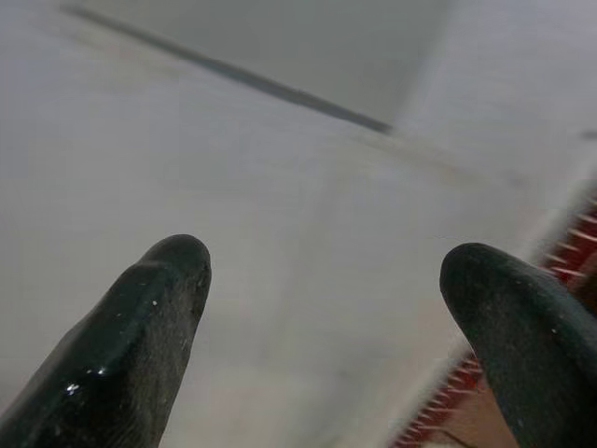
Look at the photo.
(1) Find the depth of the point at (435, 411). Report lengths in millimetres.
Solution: Maybe 631 mm.
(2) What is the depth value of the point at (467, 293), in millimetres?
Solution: It's 93 mm away.
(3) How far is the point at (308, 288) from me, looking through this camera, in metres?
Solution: Approximately 0.486 m.
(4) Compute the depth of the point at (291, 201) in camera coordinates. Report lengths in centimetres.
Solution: Looks like 42.5 cm.
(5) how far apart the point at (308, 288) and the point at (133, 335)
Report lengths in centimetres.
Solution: roughly 42.9 cm
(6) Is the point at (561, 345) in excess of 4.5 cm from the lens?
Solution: yep
